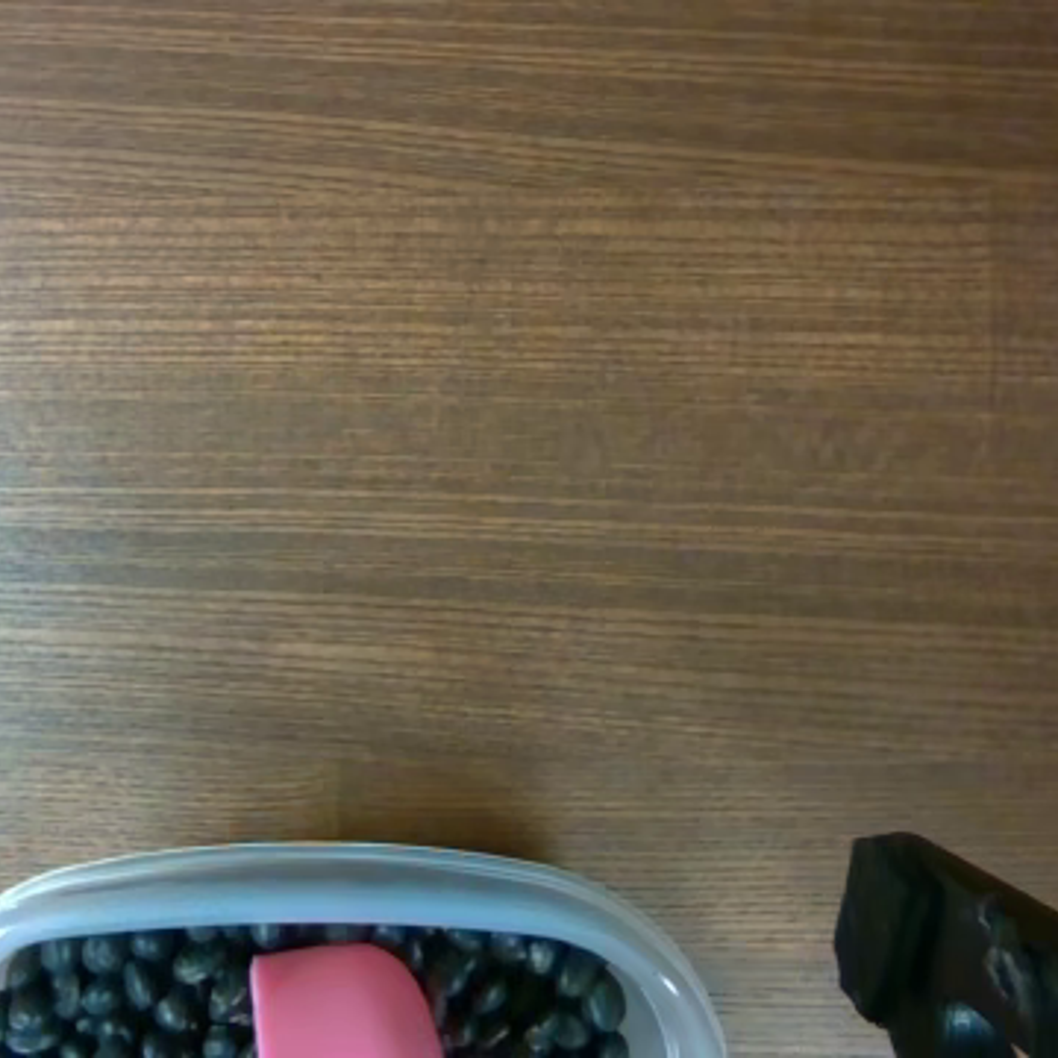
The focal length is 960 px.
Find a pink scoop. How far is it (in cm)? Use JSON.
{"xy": [342, 1009], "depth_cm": 18.5}
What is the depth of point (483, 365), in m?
0.248
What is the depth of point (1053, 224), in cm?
24.3
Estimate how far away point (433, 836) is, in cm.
24.8
